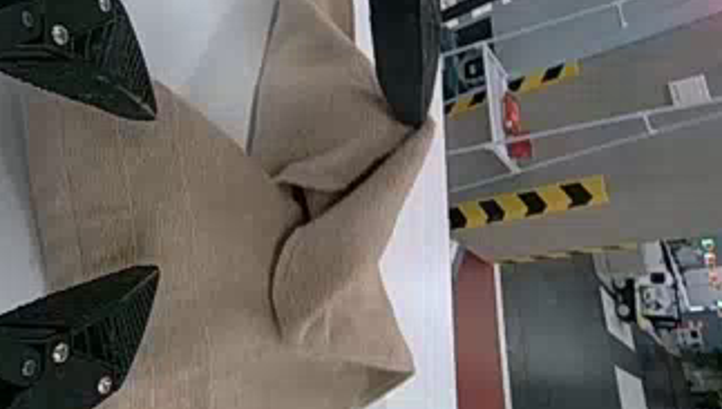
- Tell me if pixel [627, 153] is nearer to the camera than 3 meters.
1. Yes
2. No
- 1
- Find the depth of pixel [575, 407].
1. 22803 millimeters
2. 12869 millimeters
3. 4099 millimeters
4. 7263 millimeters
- 3
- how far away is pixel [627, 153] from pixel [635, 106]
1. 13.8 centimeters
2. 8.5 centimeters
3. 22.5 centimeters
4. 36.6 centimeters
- 3
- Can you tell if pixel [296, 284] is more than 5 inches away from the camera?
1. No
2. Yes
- 2
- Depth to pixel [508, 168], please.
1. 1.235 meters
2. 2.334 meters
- 2
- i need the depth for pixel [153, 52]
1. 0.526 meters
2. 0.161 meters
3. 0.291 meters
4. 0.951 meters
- 3
